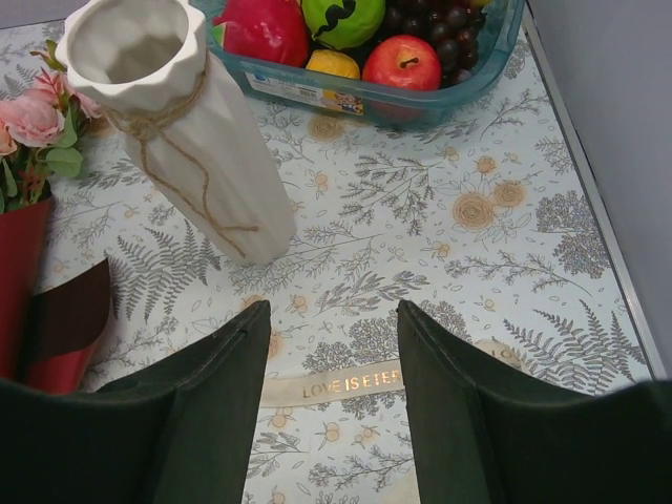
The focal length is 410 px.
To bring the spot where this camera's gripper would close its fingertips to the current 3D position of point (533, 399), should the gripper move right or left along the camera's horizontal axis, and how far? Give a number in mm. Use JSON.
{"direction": "right", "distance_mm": 32}

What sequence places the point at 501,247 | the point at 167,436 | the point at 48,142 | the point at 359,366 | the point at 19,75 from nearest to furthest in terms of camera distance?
the point at 167,436 → the point at 359,366 → the point at 501,247 → the point at 48,142 → the point at 19,75

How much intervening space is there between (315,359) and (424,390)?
277mm

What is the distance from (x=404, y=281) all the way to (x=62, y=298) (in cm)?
32.7

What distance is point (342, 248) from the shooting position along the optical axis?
15.87 inches

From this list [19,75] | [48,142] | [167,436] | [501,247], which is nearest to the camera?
[167,436]

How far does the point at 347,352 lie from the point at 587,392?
206mm

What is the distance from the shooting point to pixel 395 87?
1.185 ft

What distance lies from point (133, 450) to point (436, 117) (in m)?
0.422

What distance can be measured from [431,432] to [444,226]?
32.6 centimetres

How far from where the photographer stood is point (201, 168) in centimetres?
23.3

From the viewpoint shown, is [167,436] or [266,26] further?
[266,26]

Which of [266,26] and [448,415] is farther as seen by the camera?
[266,26]

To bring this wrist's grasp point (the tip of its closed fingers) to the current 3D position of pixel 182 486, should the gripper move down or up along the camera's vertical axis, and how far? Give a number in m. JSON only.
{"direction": "down", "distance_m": 0.020}

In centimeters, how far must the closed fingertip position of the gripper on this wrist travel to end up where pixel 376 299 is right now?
23.9

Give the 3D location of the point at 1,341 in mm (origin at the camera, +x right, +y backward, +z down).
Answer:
(-287, -349, 73)

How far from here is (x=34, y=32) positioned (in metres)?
0.537

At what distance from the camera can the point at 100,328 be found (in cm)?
35.7

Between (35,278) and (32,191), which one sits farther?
(32,191)

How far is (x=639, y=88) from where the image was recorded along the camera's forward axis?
36.6 centimetres

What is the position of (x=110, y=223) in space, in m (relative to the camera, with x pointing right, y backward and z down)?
(-0.238, -0.432, -0.035)

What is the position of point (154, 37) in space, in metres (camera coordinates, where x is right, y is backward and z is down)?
(-0.099, -0.222, -0.119)

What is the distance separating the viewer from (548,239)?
39.0 centimetres

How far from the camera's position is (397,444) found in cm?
34.2

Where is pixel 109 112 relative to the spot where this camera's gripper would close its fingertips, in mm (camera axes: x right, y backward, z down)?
(-113, -57, -92)

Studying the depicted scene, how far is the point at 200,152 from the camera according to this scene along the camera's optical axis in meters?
0.228

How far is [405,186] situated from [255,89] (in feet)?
0.633
